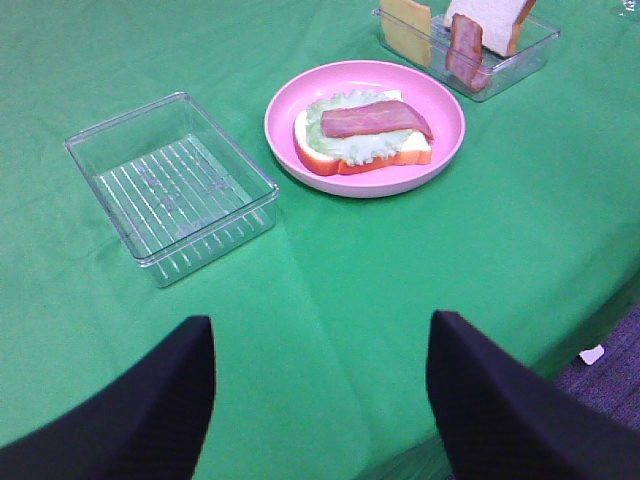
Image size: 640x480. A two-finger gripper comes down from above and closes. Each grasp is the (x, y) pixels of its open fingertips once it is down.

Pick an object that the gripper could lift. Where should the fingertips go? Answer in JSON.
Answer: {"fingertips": [[94, 215], [118, 205]]}

